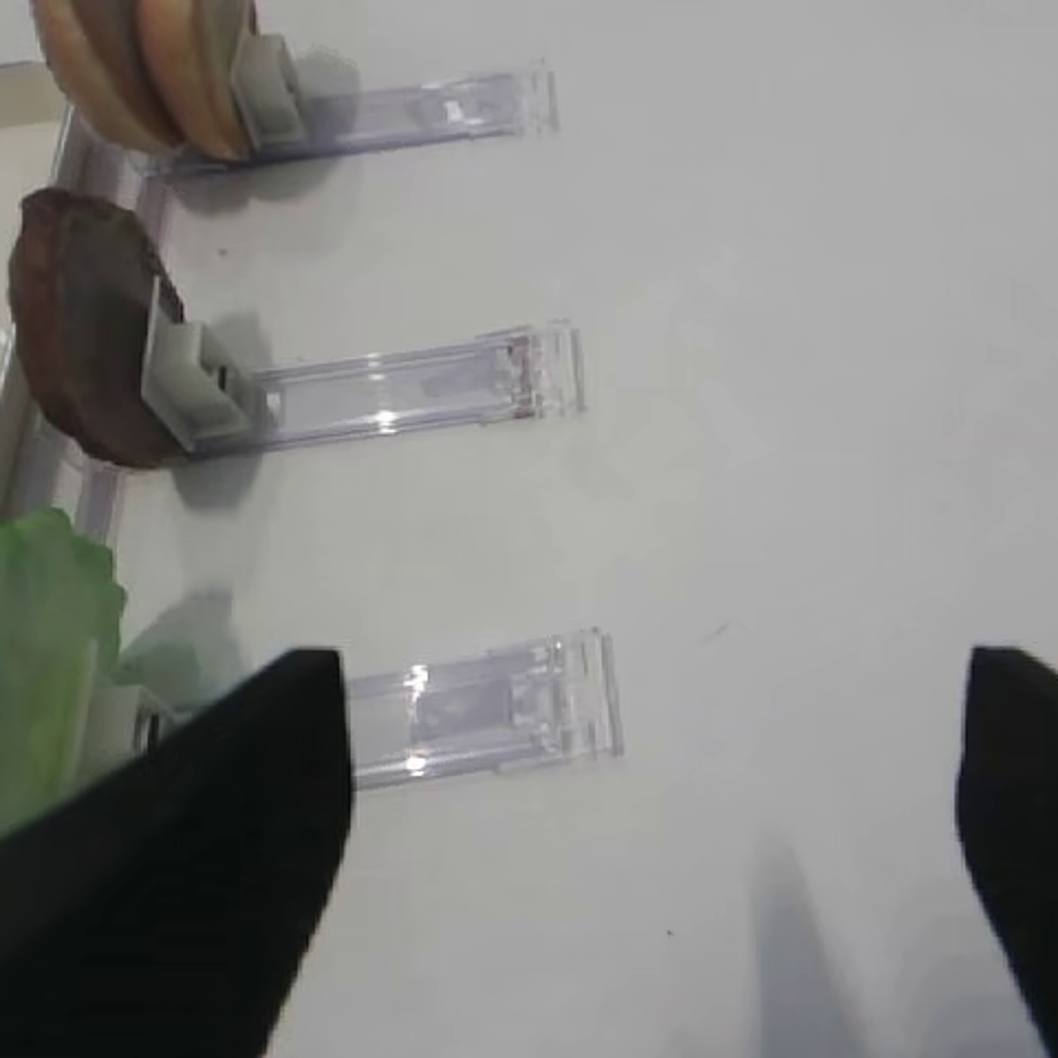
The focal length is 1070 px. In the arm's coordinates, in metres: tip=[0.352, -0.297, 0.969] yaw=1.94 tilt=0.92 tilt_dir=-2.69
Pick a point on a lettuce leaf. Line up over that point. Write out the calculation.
Lettuce leaf: at (23, 664)
Going straight down, the gripper lands at: (720, 952)
Offset right in the image ≈ -0.156 m
Offset up in the image ≈ 0.053 m
Image right, in the arm's axes = (cos(yaw), sin(yaw)) = (cos(1.94), sin(1.94)) = (-0.361, 0.933)
Image up, in the arm's axes = (-sin(yaw), cos(yaw)) = (-0.933, -0.361)
Move = offset right * image right + offset up * image up = -0.156 * (-0.361, 0.933) + 0.053 * (-0.933, -0.361) = (0.007, -0.165) m
Target = tip + move = (0.352, -0.297) + (0.007, -0.165) = (0.359, -0.462) m
Distance to move = sqrt(0.007^2 + (-0.165)^2) = 0.165 m
Already lined up (within 0.02 m)? 0.165 >= 0.02, so no
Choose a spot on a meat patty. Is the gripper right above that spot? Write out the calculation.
Meat patty: at (84, 331)
Going straight down, the gripper lands at: (720, 952)
Offset right in the image ≈ -0.167 m
Offset up in the image ≈ 0.149 m
Image right, in the arm's axes = (cos(yaw), sin(yaw)) = (cos(1.94), sin(1.94)) = (-0.361, 0.933)
Image up, in the arm's axes = (-sin(yaw), cos(yaw)) = (-0.933, -0.361)
Move = offset right * image right + offset up * image up = -0.167 * (-0.361, 0.933) + 0.149 * (-0.933, -0.361) = (-0.079, -0.210) m
Target = tip + move = (0.352, -0.297) + (-0.079, -0.210) = (0.273, -0.507) m
Distance to move = sqrt((-0.079)^2 + (-0.210)^2) = 0.224 m
Lined up (within 0.02 m)? 0.224 >= 0.02, so no
